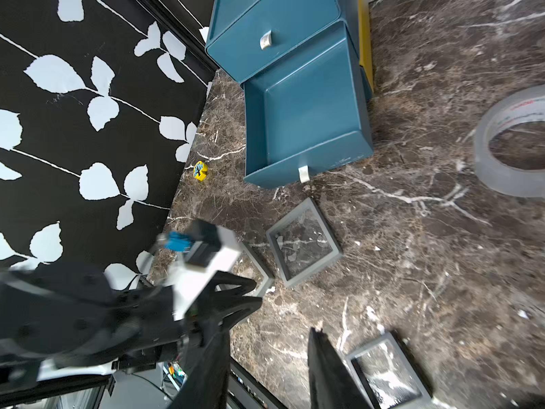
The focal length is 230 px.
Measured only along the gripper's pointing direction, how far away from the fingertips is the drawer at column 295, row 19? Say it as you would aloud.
twelve inches
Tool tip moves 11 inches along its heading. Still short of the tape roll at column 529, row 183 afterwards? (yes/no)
no
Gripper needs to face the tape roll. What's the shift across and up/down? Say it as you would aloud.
right ten inches, up zero inches
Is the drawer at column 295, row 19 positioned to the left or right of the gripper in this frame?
right
